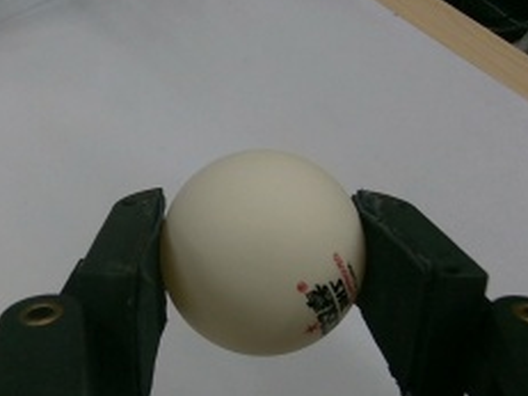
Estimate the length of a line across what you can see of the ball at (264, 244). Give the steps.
Actual span: about 3.6 cm
Opposite edges: (264, 152), (264, 355)
Span in the image = 355 - 152 = 203 px
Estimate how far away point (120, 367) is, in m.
0.074
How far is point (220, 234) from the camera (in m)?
0.081
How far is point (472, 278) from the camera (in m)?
0.069
